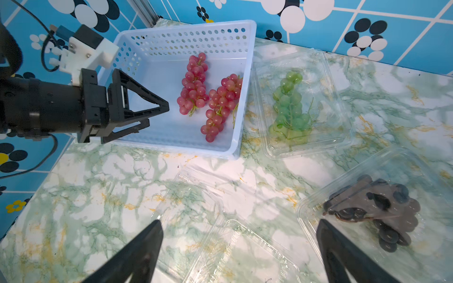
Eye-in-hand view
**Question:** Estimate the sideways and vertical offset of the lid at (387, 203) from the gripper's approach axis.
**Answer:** 19.8 cm right / 7.6 cm down.

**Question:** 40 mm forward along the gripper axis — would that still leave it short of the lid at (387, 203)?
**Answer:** Yes.

